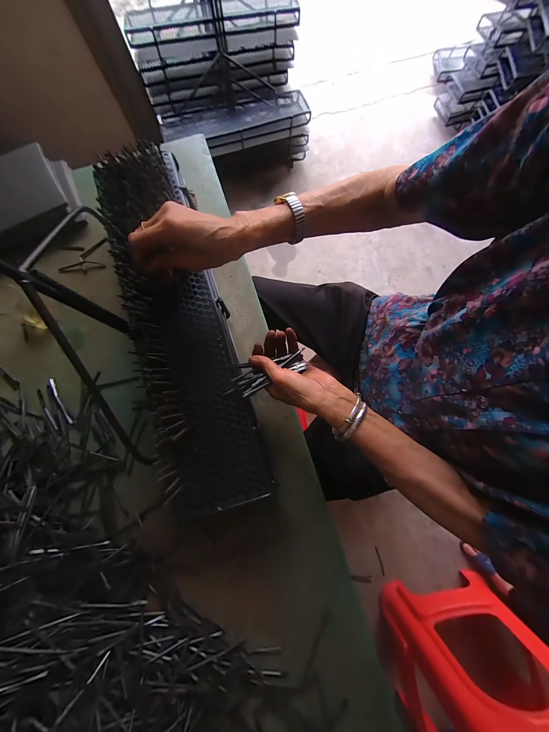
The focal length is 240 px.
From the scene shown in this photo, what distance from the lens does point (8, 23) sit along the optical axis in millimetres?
777

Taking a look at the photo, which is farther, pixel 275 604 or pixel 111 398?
pixel 111 398

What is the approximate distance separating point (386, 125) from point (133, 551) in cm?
200.4

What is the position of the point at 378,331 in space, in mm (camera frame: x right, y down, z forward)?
(195, -64, 455)

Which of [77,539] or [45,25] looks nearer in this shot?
[77,539]

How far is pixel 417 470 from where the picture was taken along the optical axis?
0.932 feet

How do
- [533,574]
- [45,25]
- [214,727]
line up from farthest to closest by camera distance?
1. [45,25]
2. [214,727]
3. [533,574]

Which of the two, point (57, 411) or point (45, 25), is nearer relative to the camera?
point (57, 411)

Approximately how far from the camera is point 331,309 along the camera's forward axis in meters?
0.54

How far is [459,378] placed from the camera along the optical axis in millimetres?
263

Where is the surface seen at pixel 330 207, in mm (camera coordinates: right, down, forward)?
(74, -208, 321)

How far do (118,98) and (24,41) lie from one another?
10.56 inches

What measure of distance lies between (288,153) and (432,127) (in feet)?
2.61

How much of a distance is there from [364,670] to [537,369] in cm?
50.7

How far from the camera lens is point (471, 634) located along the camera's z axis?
866 millimetres

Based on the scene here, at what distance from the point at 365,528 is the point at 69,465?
1011 millimetres

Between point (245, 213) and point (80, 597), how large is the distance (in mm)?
588

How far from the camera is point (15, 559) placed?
343 mm

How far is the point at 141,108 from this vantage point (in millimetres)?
1001

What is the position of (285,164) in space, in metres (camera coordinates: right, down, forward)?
(0.057, -0.999, 1.209)

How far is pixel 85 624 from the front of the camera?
0.34m

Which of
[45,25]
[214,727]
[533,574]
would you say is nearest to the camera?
[533,574]

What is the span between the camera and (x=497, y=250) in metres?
0.23
